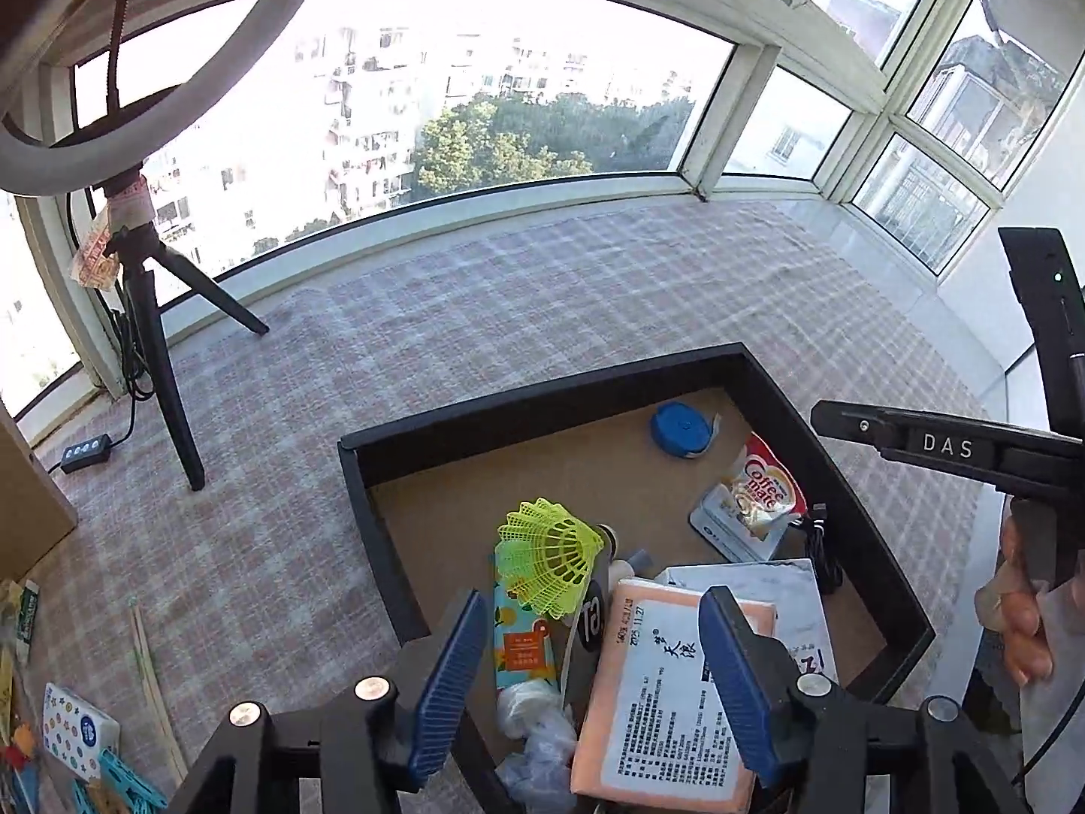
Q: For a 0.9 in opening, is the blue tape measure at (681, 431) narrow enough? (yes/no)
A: no
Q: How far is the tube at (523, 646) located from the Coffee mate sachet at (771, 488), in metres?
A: 0.21 m
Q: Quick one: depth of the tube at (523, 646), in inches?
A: 10 in
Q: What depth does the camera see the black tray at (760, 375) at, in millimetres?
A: 393 mm
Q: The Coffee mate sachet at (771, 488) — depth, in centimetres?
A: 34 cm
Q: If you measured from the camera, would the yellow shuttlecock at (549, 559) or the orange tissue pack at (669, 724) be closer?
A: the orange tissue pack
